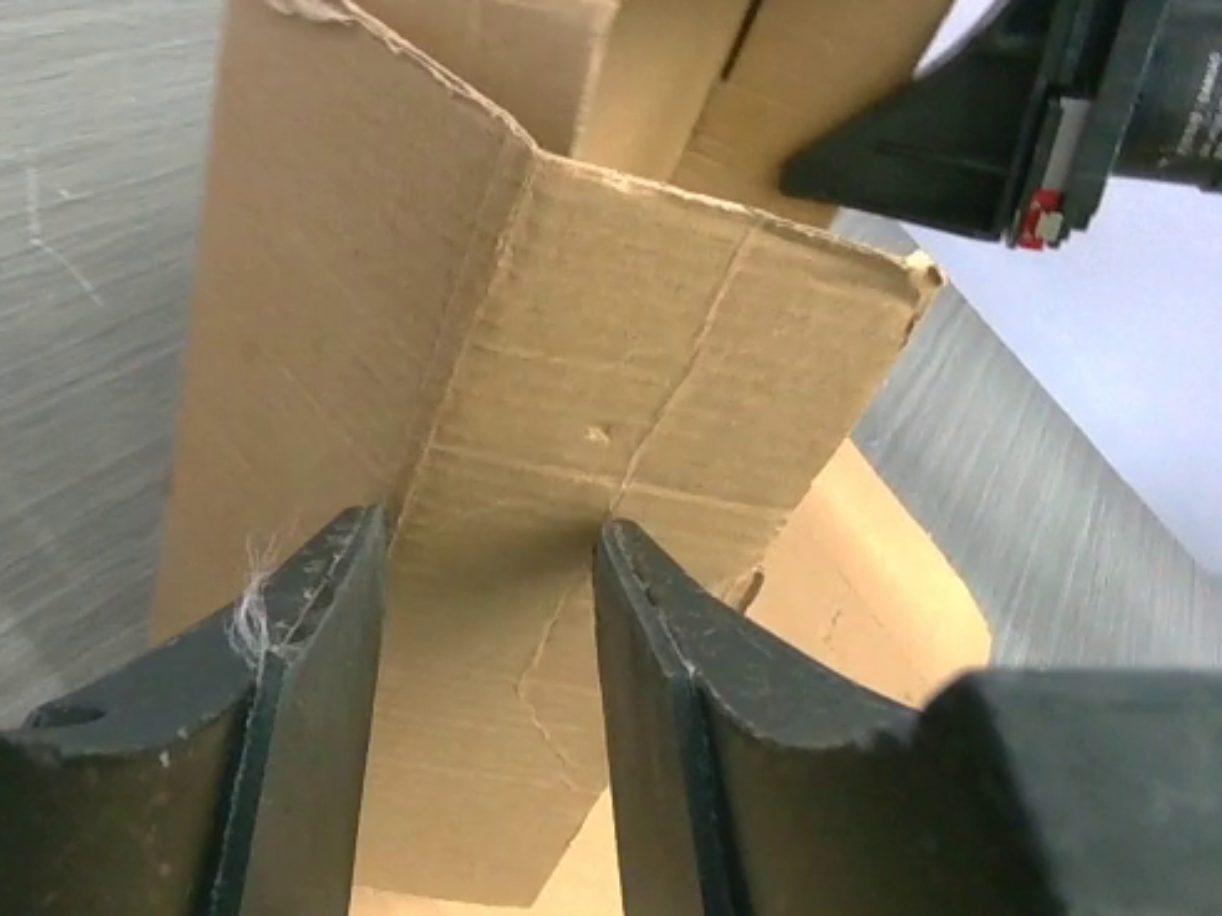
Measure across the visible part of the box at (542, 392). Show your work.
True size ≈ 10.6 cm
Endpoints: (190, 351), (848, 429)
Size in the image = √((848 - 190)² + (429 - 351)²) = 663 px
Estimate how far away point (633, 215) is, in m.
0.111
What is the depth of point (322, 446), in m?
0.148
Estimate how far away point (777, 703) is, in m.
0.076
